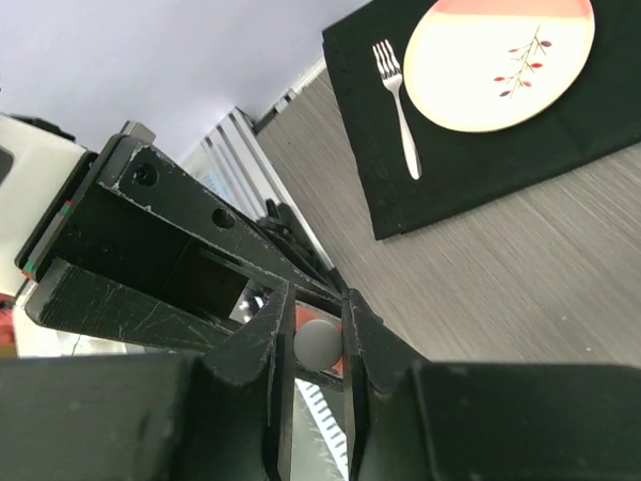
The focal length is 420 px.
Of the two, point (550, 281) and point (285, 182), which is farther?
point (285, 182)

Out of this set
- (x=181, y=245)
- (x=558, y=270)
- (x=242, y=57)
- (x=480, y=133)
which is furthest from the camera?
(x=242, y=57)

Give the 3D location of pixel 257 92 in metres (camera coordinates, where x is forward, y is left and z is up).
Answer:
(0.690, 0.103, 0.243)

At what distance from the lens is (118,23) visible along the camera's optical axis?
0.52 meters

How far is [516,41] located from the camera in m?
0.47

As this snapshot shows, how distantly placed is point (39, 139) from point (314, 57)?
0.58 metres

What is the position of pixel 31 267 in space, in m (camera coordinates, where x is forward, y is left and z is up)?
(0.142, 0.098, -0.009)

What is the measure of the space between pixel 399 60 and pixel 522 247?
0.951 feet

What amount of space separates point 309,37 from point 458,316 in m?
0.47

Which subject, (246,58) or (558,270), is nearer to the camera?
(558,270)

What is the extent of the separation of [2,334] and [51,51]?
2.35m

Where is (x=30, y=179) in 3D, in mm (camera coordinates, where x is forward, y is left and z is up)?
(145, 100, 21)

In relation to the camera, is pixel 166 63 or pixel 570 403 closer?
pixel 570 403

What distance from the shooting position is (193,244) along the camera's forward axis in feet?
0.61

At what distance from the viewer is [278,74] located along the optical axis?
0.68m

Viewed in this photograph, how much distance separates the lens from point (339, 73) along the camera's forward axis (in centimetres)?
59.6

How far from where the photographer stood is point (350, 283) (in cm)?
52.6

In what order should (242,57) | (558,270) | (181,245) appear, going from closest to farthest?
(181,245), (558,270), (242,57)

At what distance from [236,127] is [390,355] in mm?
662

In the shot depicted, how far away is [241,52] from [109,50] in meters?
0.18

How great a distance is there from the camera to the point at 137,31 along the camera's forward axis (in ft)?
1.75

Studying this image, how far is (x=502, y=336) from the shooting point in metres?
0.43

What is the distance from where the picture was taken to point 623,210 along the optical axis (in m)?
0.40
